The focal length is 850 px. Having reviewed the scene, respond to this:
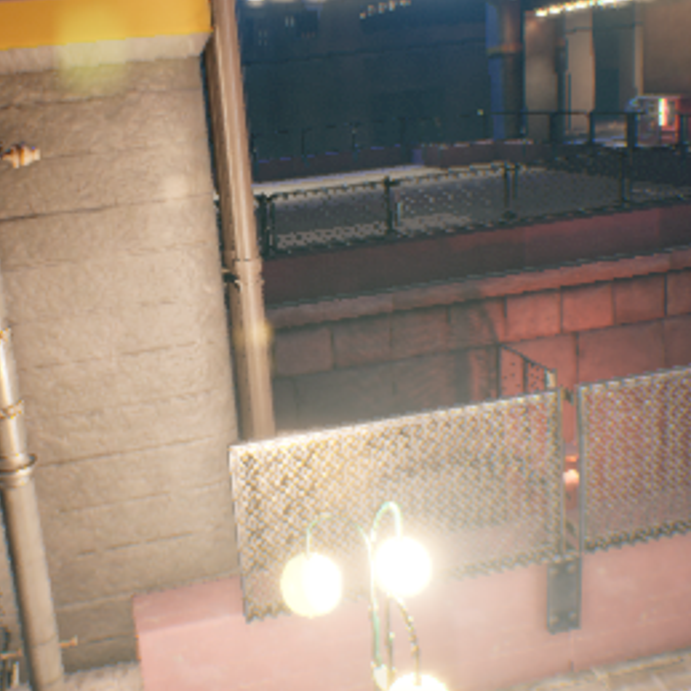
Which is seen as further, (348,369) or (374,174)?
(374,174)

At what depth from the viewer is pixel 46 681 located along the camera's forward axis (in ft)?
16.6

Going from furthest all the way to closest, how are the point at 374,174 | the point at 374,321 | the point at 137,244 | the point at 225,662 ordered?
the point at 374,174, the point at 374,321, the point at 137,244, the point at 225,662

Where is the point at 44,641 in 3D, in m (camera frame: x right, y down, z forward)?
(-1.81, 1.73, 4.99)

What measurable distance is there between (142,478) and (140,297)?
1493mm

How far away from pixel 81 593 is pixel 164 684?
1599mm

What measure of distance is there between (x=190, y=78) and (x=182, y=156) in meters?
0.58

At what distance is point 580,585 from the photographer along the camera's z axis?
6483mm

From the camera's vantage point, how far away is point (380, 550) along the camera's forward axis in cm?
427

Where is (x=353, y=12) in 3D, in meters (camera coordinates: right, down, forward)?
(0.22, -19.08, 47.58)

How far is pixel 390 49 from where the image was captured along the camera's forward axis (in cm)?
4886

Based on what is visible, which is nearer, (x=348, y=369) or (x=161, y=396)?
(x=161, y=396)

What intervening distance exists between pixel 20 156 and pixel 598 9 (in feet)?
199

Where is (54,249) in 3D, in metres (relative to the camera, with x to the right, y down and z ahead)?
(-2.20, -0.73, 6.10)

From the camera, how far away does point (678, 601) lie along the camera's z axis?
6797 mm

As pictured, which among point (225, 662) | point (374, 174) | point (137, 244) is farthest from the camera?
point (374, 174)

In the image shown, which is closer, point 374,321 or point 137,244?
point 137,244

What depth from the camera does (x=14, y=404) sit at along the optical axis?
4584mm

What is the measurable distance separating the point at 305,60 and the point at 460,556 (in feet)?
152

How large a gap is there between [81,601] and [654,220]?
1521 cm

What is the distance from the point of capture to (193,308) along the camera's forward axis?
259 inches

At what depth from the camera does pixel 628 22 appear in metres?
54.1

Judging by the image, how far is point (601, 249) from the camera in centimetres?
1845
